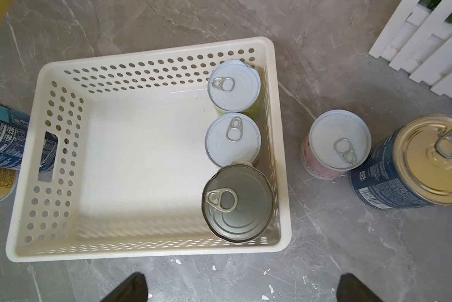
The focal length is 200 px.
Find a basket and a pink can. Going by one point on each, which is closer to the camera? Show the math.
Basket: pixel (142, 249), depth ≈ 23.7 cm
Pink can: pixel (233, 138), depth ≈ 27.2 cm
Comparison: 23.7 < 27.2
Closer to the camera: basket
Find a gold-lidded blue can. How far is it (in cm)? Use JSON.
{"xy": [442, 160], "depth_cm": 19.7}
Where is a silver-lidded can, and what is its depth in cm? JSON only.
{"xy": [237, 201], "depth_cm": 20.7}
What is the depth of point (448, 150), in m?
0.198
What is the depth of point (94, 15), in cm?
42.1
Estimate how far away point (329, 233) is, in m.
0.291
